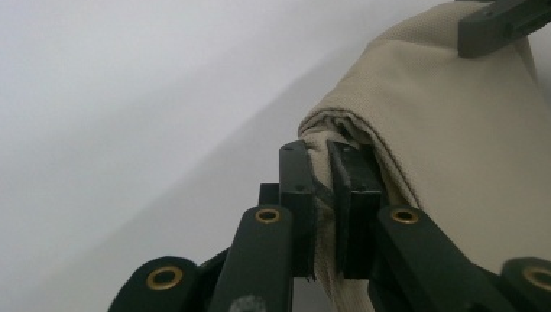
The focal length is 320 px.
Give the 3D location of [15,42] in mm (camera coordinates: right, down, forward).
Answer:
(-143, -62, 176)

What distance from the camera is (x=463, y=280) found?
0.175 ft

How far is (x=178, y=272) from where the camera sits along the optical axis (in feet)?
0.201

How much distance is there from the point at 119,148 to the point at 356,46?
173 millimetres

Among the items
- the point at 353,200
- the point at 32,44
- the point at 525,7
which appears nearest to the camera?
the point at 353,200

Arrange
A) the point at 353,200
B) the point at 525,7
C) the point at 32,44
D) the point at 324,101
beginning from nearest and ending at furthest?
the point at 353,200 → the point at 324,101 → the point at 525,7 → the point at 32,44

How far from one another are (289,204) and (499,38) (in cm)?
14.2

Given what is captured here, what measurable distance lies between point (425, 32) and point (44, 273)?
0.630 ft

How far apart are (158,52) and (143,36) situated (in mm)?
17

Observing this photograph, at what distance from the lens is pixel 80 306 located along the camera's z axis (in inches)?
4.49

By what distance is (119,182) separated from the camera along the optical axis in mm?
143

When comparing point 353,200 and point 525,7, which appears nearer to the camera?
point 353,200

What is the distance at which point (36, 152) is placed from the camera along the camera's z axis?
144 mm

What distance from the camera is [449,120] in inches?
5.94

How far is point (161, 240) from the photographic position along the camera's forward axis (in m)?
0.131

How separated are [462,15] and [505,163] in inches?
3.36

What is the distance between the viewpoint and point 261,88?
0.188 meters

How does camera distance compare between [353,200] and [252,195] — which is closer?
[353,200]

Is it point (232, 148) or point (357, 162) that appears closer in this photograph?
point (357, 162)

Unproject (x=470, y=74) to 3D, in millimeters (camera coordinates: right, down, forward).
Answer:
(104, -43, 164)

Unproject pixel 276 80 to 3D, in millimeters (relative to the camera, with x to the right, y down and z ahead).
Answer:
(1, -47, 194)

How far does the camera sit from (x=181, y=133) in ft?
0.533

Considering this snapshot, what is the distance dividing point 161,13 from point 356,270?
0.671 feet
